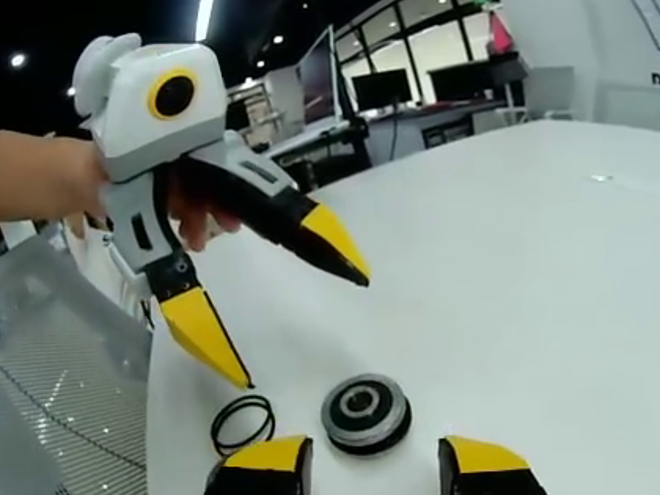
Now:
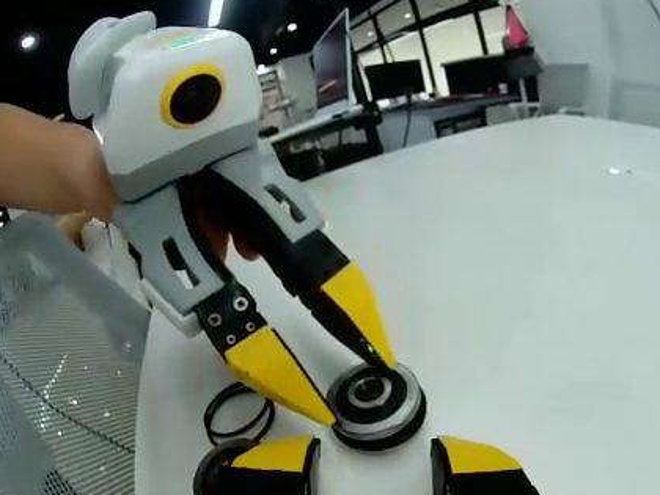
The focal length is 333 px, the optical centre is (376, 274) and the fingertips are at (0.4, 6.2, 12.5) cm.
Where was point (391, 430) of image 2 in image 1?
[379, 436]
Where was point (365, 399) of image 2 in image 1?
[355, 410]
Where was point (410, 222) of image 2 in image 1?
[398, 237]
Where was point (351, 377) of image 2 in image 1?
[342, 390]
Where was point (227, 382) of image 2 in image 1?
[230, 396]
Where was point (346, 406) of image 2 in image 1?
[339, 415]
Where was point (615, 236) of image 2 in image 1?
[597, 242]
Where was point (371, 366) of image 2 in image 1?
[361, 380]
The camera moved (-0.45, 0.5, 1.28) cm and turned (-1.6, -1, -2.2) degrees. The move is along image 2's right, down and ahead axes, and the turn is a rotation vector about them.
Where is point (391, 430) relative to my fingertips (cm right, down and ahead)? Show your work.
Match in image 1: (379, 436)
Lens distortion: too large to triangulate
Depth by eye ≈ 12.1 cm
Right of the camera ≈ 0.6 cm
Down from the camera ≈ 6.1 cm
Offset = (right, down, depth) − fingertips = (0.6, 6.1, 12.1) − (0.4, 6.2, 12.5) = (0.2, -0.1, -0.4) cm
Would the fingertips close on that exact spot? yes
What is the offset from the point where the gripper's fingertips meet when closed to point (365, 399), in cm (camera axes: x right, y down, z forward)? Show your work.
Match in image 1: (355, 410)
Lens distortion: small
With the camera's turn undone = (355, 410) rotated by (1.6, 1, 2.2) degrees = (356, 398)
Parallax in x = 356 − 365 = -9 px, too small to triangulate
Depth by eye ≈ 13.2 cm
Right of the camera ≈ -0.5 cm
Down from the camera ≈ 5.2 cm
Offset = (right, down, depth) − fingertips = (-0.5, 5.2, 13.2) − (0.4, 6.2, 12.5) = (-0.9, -1.0, 0.7) cm
Would the fingertips close on that exact spot? maybe
